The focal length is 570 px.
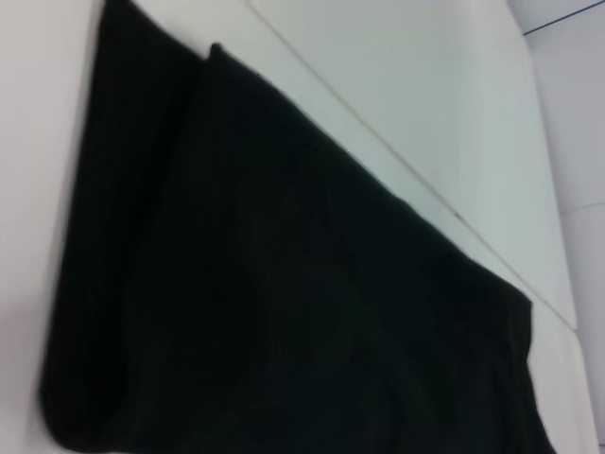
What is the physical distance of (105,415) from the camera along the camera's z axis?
0.648 feet

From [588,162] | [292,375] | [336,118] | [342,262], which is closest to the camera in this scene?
[292,375]

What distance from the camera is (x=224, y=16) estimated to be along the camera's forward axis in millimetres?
320

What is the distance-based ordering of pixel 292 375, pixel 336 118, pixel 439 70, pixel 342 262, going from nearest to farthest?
pixel 292 375 < pixel 342 262 < pixel 336 118 < pixel 439 70

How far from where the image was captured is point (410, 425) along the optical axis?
0.365 meters

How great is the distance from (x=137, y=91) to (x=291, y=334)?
0.132 metres

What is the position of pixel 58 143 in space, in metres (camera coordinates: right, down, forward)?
(-0.088, -0.032, 0.214)

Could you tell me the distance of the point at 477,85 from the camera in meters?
0.741

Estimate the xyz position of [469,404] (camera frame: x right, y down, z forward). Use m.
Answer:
(0.132, 0.133, 0.443)

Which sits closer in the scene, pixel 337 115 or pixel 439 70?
pixel 337 115

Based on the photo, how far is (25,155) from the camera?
0.202 m

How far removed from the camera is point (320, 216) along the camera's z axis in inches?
12.91

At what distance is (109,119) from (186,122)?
0.110ft

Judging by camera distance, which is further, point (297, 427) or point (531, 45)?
point (531, 45)

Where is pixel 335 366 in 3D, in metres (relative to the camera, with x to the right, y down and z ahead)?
(0.021, 0.072, 0.307)

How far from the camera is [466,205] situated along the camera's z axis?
1.959 feet

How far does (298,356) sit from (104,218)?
0.118 metres

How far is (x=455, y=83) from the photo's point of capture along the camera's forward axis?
0.662m

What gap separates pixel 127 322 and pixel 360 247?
18.7cm

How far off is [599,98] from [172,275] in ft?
3.273

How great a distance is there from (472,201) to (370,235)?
277mm

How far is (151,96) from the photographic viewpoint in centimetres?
25.0

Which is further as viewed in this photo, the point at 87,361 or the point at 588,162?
the point at 588,162
